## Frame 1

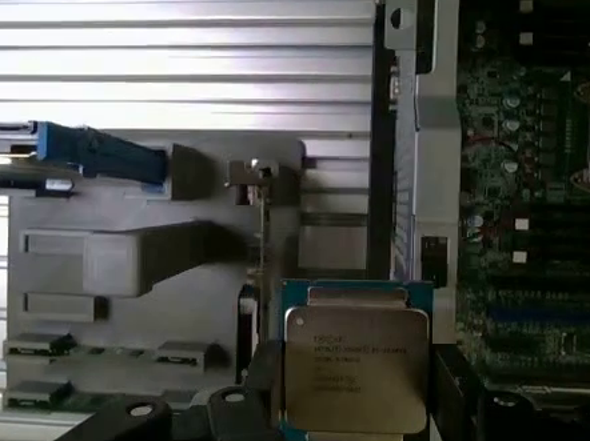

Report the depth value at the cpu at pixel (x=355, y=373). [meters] 0.140
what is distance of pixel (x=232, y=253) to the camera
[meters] 0.370
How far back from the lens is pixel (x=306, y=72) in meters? 0.367
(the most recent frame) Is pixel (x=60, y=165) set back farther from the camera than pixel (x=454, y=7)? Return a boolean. True
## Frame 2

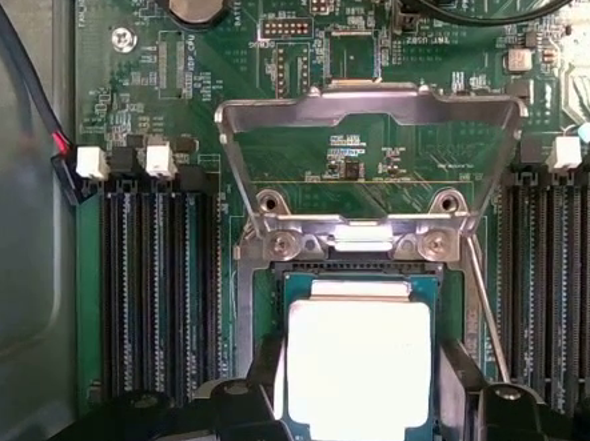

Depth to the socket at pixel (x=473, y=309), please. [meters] 0.160
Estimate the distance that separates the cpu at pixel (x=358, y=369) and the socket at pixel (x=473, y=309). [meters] 0.041
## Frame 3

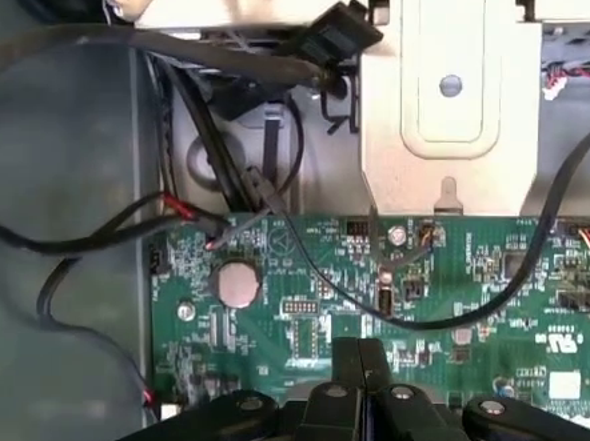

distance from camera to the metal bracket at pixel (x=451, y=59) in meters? 0.140
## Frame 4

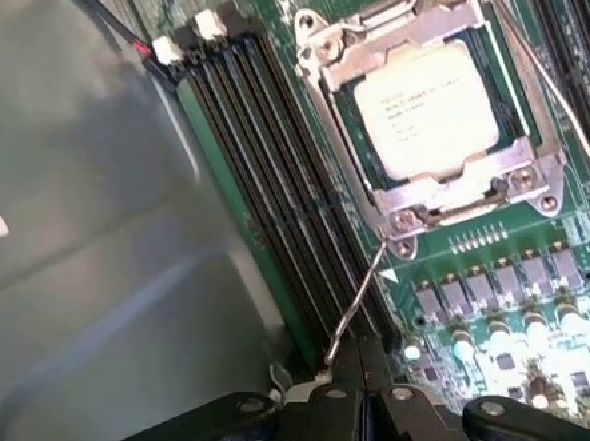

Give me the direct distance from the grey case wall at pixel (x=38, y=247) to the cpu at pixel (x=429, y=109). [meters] 0.131
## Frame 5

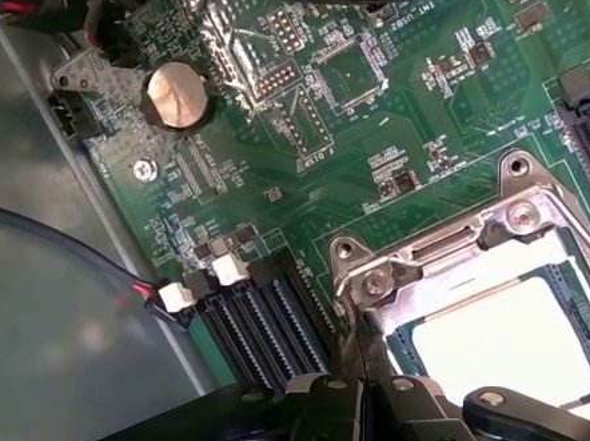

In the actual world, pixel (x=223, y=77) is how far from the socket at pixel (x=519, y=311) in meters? 0.112
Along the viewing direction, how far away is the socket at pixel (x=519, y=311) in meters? 0.146
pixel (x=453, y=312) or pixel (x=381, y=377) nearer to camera pixel (x=381, y=377)
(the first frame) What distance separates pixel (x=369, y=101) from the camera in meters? 0.363
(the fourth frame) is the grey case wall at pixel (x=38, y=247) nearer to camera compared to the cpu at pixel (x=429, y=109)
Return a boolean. True
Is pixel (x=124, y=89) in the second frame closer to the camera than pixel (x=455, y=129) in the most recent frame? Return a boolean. False
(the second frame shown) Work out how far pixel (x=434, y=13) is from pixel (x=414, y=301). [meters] 0.082
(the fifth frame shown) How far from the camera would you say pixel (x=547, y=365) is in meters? 0.147
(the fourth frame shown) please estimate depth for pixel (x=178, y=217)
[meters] 0.200
